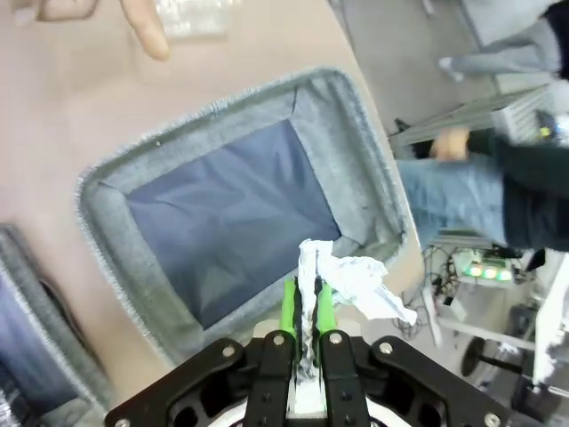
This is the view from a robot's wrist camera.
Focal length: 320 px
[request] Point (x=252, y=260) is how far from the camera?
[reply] about 34.9 cm
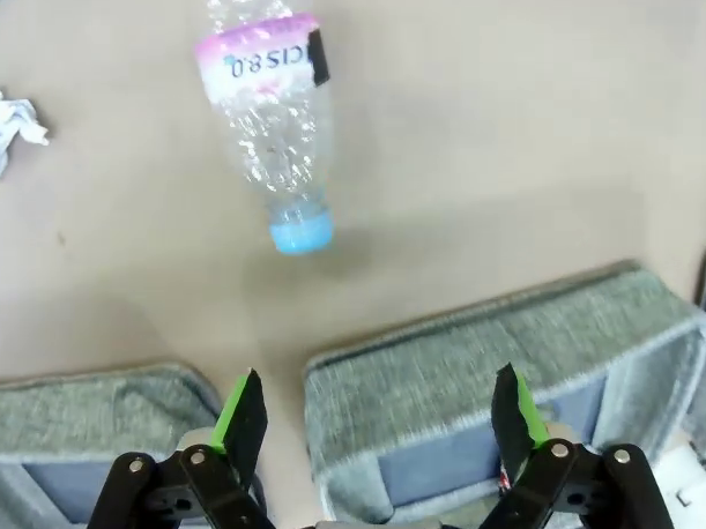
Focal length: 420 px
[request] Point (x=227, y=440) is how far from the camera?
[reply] about 10.7 cm
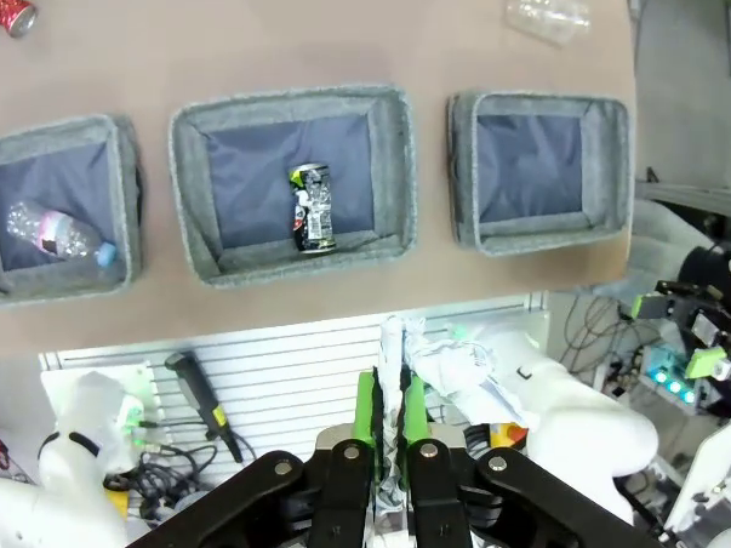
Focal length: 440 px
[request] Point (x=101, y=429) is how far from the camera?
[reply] about 61.6 cm
